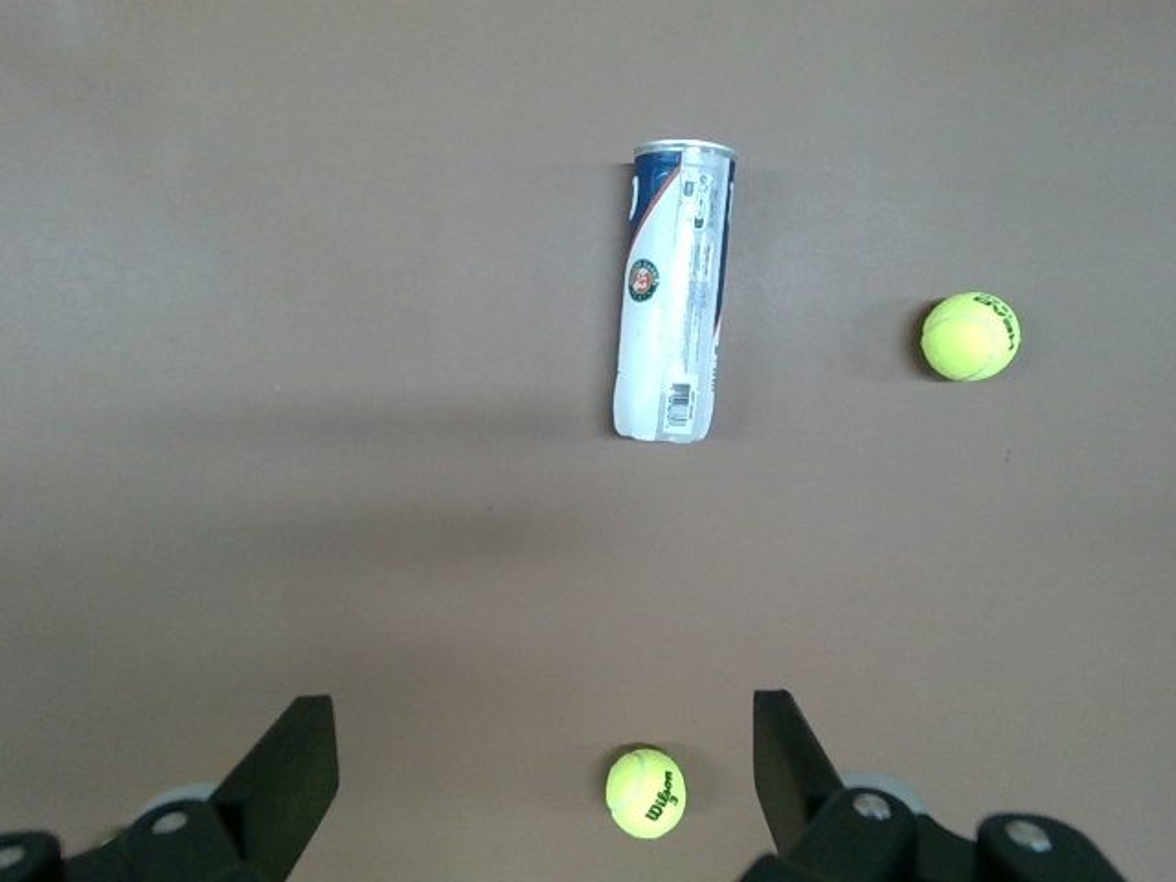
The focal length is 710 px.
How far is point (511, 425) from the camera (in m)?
0.58
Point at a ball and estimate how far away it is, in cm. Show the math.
Location: (969, 331)
Edges: (963, 295), (977, 378)
Apparent span = sqrt((977 - 963)^2 + (378 - 295)^2) = 84 px
Real span: about 6.2 cm
Distance = focal length * real span / apparent span = 710 * 6.2 / 84 = 52.4 cm
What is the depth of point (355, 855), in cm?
64.6
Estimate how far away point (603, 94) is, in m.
0.54
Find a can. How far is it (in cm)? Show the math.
Location: (684, 182)
Edges: (660, 439), (686, 141)
Apparent span = sqrt((686 - 660)^2 + (439 - 141)^2) = 299 px
Real span: about 20.5 cm
Distance = focal length * real span / apparent span = 710 * 20.5 / 299 = 48.7 cm
